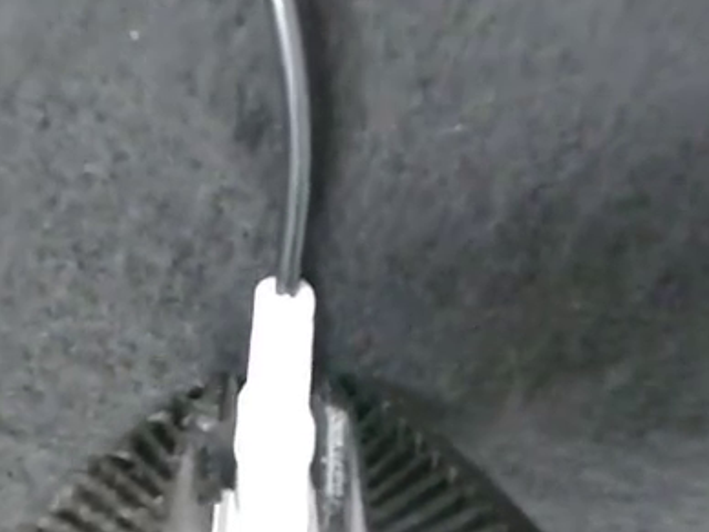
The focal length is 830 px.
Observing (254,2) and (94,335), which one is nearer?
(254,2)

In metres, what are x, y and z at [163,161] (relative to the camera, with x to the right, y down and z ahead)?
(-0.023, -0.013, 0.101)

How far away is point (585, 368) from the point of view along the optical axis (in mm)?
117

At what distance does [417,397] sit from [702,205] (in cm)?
4.5

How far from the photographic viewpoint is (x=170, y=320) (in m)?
0.113

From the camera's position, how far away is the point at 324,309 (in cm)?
11.2

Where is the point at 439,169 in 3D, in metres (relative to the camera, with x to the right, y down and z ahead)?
(0.010, -0.012, 0.102)

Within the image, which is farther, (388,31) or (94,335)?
(94,335)

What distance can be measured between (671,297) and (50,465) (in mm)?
94

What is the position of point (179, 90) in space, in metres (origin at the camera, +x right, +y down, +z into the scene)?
(-0.020, -0.021, 0.097)

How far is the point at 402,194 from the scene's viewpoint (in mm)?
104

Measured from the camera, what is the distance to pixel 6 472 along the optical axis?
0.415ft

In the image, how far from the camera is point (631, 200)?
10.4 cm

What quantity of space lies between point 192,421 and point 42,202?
3.5 centimetres

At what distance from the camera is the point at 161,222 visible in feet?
0.346

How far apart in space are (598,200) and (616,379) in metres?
0.028

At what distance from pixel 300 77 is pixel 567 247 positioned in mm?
40

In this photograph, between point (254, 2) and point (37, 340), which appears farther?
point (37, 340)

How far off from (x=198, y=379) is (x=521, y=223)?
1.96 inches

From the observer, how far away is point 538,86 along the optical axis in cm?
9.7

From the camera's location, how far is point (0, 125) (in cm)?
9.9
